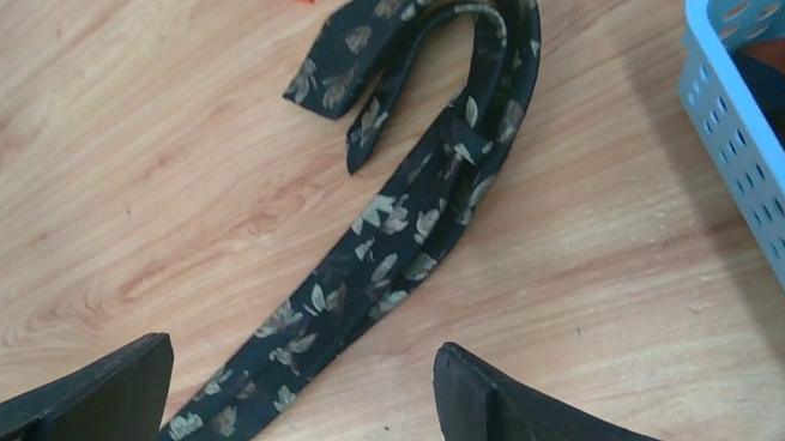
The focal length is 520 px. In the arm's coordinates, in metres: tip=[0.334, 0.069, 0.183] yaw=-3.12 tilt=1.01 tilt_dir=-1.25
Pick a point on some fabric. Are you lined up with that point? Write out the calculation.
Fabric: at (400, 239)
Going straight down, the gripper lands at: (437, 332)
Gap right in the image ≈ -0.016 m
Gap up in the image ≈ 0.053 m
Image right, in the arm's axes = (cos(yaw), sin(yaw)) = (cos(-3.12), sin(-3.12)) = (-1.000, -0.022)
Image up, in the arm's axes = (-sin(yaw), cos(yaw)) = (0.022, -1.000)
Move = gap right × image right + gap up × image up = -0.016 × (-1.000, -0.022) + 0.053 × (0.022, -1.000) = (0.017, -0.053) m
Goal = tip + move = (0.334, 0.069) + (0.017, -0.053) = (0.351, 0.016) m
Distance to move = √(0.017² + (-0.053)²) = 0.056 m
Lined up (within 0.02 m)? 0.056 ≥ 0.02, so no
